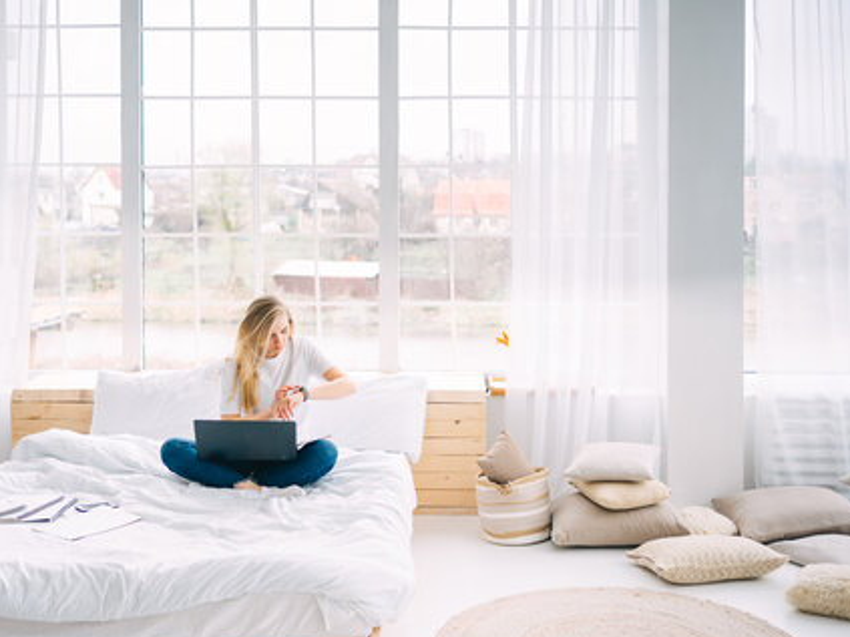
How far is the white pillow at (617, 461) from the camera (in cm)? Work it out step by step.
Edges: (567, 466), (658, 465)
True span ≈ 35.7 cm
Apparent span = √((658 - 567)² + (466 - 465)²) = 91 px
Focal length ≈ 1190 px
Distance from the camera = focal length × true span / apparent span = 1190 × 35.7 / 91 = 466.8 cm
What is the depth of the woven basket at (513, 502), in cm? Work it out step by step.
Edges: (536, 469), (536, 543)
True span ≈ 29.6 cm
Apparent span = 543 - 469 = 74 px
Distance from the camera = focal length × true span / apparent span = 1190 × 29.6 / 74 = 476.0 cm
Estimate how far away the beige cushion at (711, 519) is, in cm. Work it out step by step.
Edges: (679, 521), (734, 522)
True span ≈ 21.2 cm
Apparent span = √((734 - 679)² + (522 - 521)²) = 55 px
Distance from the camera = focal length × true span / apparent span = 1190 × 21.2 / 55 = 458.7 cm
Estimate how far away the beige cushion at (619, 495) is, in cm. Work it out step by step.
Edges: (577, 491), (670, 491)
True span ≈ 36.0 cm
Apparent span = 670 - 577 = 93 px
Distance from the camera = focal length × true span / apparent span = 1190 × 36.0 / 93 = 460.6 cm
